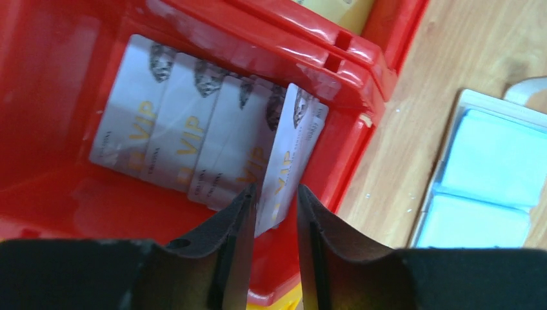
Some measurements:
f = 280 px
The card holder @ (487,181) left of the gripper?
Nope
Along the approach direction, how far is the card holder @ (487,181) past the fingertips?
48 mm
